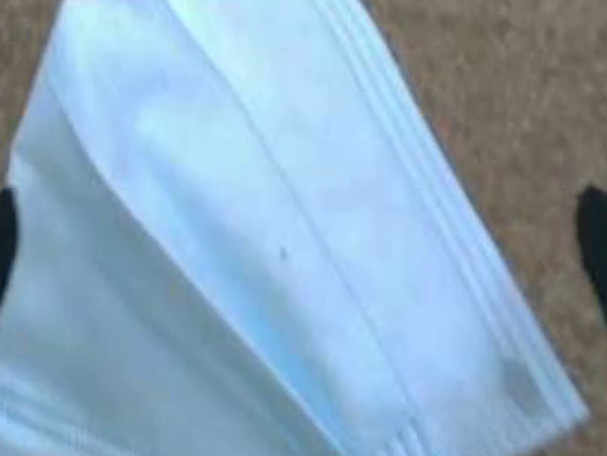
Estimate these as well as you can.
Operator: The spot at x=592, y=76 closer than 0.4 meters to the lens? True or false?
Robot: true
Operator: What's the camera depth reading for the spot at x=603, y=403, in metres? Roughly is fine.
Robot: ~0.15 meters
Operator: I need to know if the spot at x=384, y=9 is closer than 0.09 meters to the camera. True or false?
Robot: false
